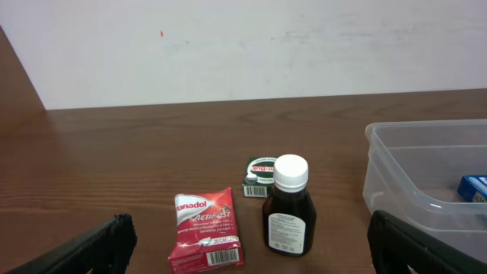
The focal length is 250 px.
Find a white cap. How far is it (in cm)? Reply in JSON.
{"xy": [290, 164], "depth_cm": 21.4}
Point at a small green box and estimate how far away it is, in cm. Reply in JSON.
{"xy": [257, 183], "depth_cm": 32.5}
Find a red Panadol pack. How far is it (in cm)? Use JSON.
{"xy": [207, 250], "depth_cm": 23.7}
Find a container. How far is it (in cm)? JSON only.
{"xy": [423, 152], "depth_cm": 30.0}
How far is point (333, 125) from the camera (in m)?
0.484
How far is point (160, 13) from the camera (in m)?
0.522
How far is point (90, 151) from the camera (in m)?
0.460
